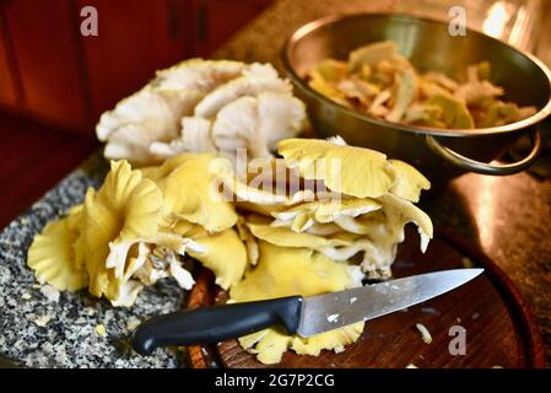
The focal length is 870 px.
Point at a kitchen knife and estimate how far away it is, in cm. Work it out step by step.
Location: (295, 311)
Endpoints: (133, 338), (481, 272)
Size in pixels = sqrt((481 - 133)^2 + (338 - 272)^2) = 354 px
Actual size ≈ 23.9 cm
Depth = focal length * actual size / size in pixels = 870 * 23.9 / 354 = 58.7 cm
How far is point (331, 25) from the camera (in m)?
0.82
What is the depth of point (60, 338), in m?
0.60
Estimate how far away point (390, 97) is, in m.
0.75
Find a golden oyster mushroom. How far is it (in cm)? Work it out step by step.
Location: (117, 229)
Endpoints: (100, 296), (129, 165)
Size in pixels = sqrt((129 - 100)^2 + (296 - 165)^2) = 134 px
Actual size ≈ 9.2 cm
Depth = focal length * actual size / size in pixels = 870 * 9.2 / 134 = 59.7 cm
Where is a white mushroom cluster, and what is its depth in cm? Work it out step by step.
Location: (204, 113)
Endpoints: (96, 128), (297, 98)
Size in pixels = sqrt((297 - 96)^2 + (128 - 98)^2) = 203 px
Actual size ≈ 16.0 cm
Depth = focal length * actual size / size in pixels = 870 * 16.0 / 203 = 68.6 cm
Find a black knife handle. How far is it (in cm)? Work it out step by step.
Location: (216, 323)
Endpoints: (133, 338), (301, 308)
Size in pixels = sqrt((301 - 133)^2 + (338 - 308)^2) = 171 px
Actual size ≈ 11.2 cm
Depth = focal length * actual size / size in pixels = 870 * 11.2 / 171 = 57.0 cm
